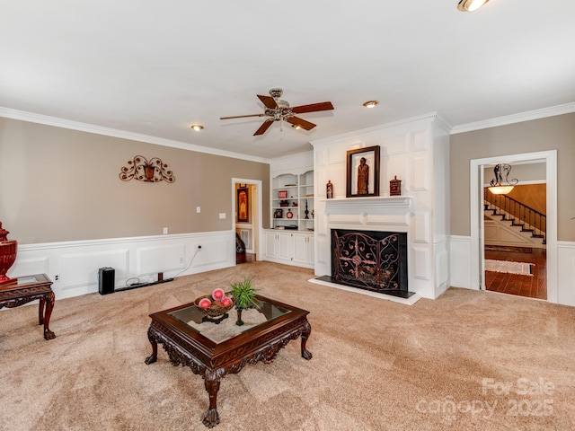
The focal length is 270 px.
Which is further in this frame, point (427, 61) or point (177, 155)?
point (177, 155)

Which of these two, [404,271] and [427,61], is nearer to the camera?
[427,61]

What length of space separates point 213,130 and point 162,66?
192 centimetres

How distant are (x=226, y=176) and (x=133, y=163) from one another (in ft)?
6.11

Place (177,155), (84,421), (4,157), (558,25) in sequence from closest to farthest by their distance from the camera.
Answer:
(84,421)
(558,25)
(4,157)
(177,155)

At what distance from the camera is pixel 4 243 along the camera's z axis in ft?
8.41

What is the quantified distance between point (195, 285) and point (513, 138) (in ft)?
17.5

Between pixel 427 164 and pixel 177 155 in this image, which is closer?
pixel 427 164

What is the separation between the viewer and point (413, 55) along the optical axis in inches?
91.3

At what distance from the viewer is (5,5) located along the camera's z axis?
5.72 feet

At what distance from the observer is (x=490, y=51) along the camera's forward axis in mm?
2268

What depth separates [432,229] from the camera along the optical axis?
3811mm

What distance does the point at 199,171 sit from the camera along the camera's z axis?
17.8 ft

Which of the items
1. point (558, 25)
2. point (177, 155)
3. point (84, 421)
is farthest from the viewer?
point (177, 155)

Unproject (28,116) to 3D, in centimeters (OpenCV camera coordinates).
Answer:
(-347, -133, 361)

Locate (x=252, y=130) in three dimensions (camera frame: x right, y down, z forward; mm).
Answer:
(-577, -1381, 4379)

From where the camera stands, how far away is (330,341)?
8.57 ft

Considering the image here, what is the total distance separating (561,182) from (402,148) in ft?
6.63

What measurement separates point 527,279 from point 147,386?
595cm

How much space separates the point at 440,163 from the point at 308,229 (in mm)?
3080

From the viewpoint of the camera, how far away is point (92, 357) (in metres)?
2.35

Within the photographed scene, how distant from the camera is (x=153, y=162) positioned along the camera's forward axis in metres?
4.79

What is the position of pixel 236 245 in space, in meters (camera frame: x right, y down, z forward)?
(-1.32, 0.78, 7.02)
